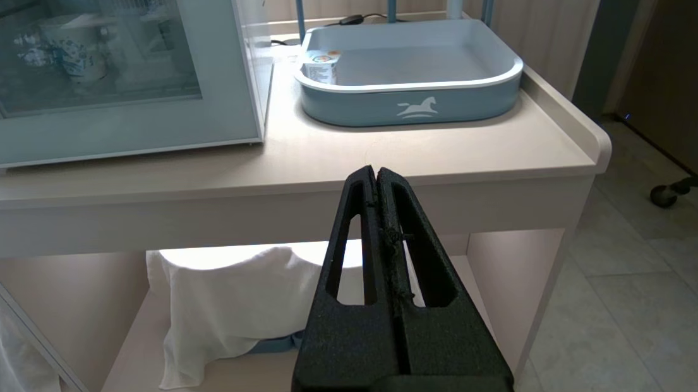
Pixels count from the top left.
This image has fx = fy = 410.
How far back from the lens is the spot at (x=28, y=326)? About 646 mm.
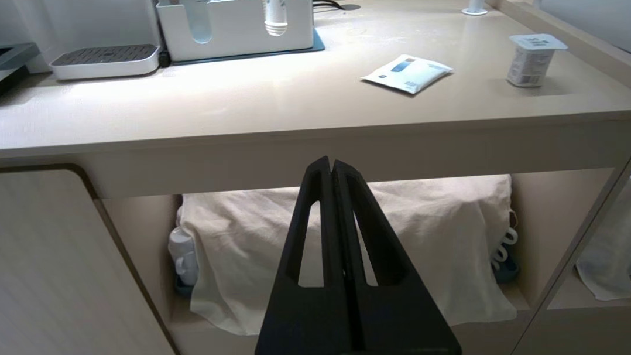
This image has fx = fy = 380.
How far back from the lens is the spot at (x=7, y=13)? About 635 mm.
